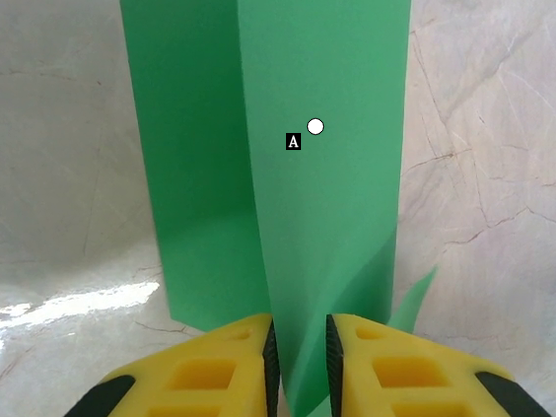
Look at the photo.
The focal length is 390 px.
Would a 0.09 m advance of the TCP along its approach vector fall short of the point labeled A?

No.

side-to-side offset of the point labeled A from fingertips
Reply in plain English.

0.005 m right or so.

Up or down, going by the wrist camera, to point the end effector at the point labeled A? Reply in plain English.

Camera frame says up.

